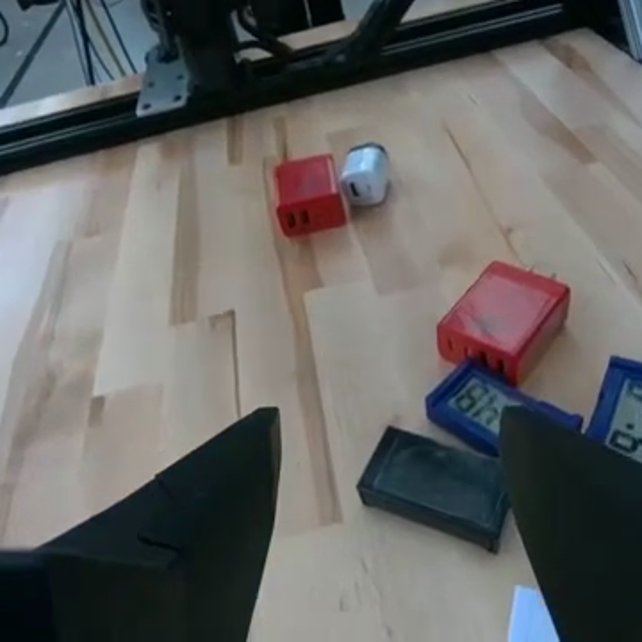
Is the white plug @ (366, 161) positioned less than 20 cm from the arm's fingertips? no
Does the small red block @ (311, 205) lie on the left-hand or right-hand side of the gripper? left
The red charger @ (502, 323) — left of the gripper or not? no
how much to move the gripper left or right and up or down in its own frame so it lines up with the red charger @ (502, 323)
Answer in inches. right by 2.6; down by 1.5
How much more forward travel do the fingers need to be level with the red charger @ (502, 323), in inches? 6.6
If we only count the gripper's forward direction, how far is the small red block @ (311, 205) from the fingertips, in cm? 29.9
